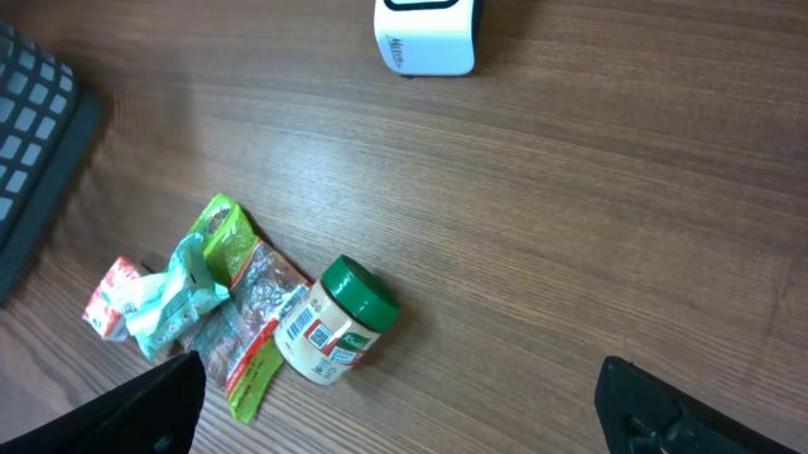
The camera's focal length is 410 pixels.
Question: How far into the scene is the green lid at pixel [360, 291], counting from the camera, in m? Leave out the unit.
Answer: 0.297

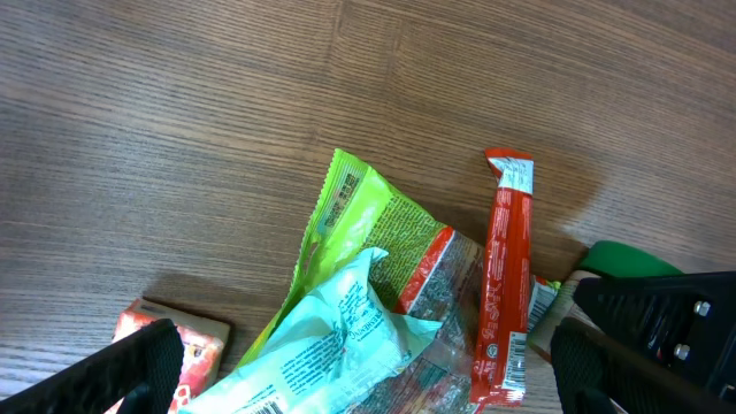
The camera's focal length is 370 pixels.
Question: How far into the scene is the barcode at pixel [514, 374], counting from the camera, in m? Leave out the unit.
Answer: 0.209

